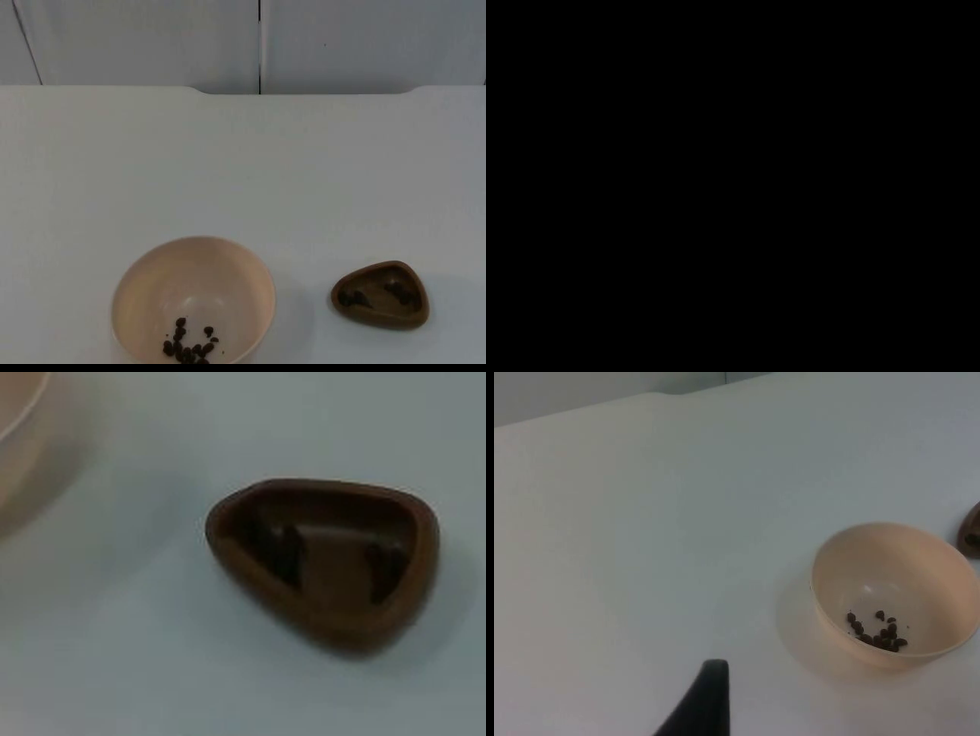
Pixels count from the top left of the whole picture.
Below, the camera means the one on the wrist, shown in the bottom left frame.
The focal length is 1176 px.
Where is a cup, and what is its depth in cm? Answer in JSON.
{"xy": [330, 622], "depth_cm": 43.9}
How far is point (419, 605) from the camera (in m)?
0.45
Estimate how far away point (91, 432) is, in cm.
53.8
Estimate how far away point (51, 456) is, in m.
0.53
